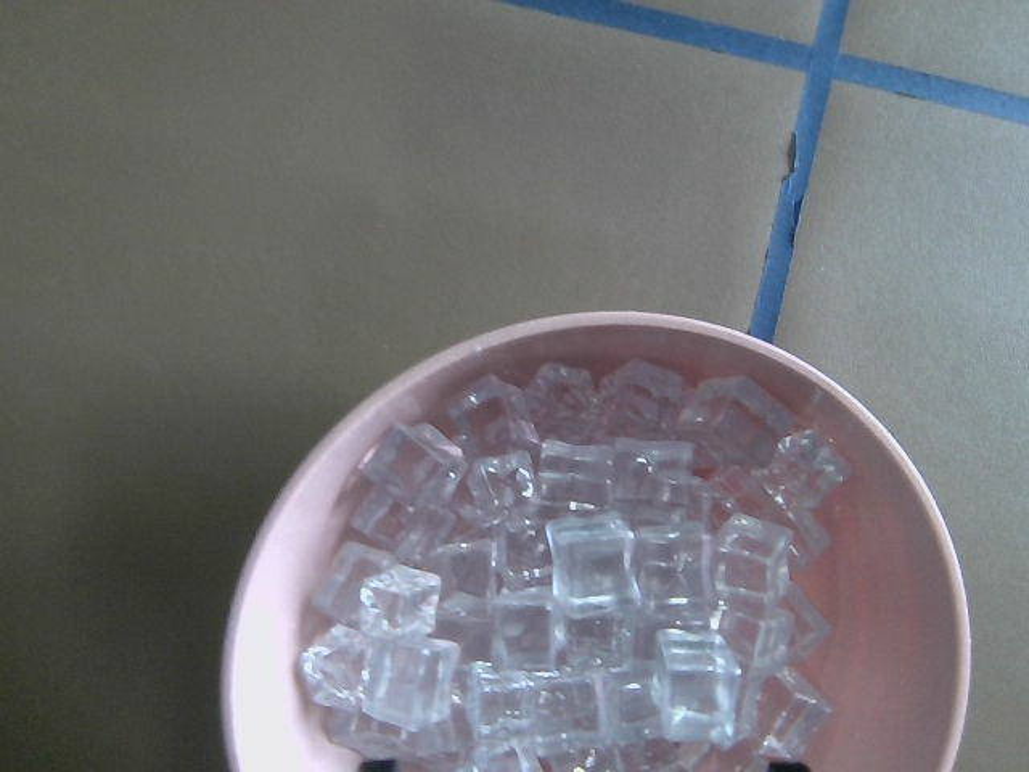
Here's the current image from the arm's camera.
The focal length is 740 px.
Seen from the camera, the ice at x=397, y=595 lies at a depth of 231 millimetres.
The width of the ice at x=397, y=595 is 24 millimetres.
